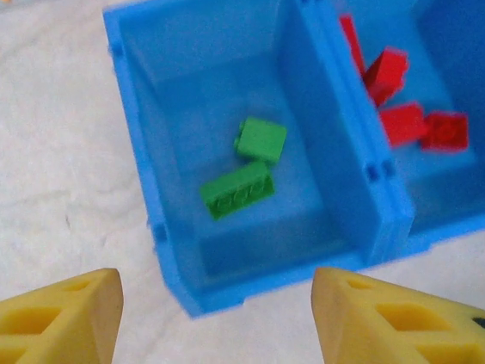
With x counting up from the image's left edge, would assigning the green lego at (249,183)'s x to the red lego at (448,127) by mistake give an x that is too large or too small?
Answer: too small
Does moving the green lego at (249,183) a short way to the right in the image take it farther from the red lego at (448,127)?
Answer: no
Calling sorted(objects, key=lambda o: o.y) on pixel coordinates with y pointing down, which is last, the green lego at (249,183) or the red lego at (448,127)?
Answer: the green lego
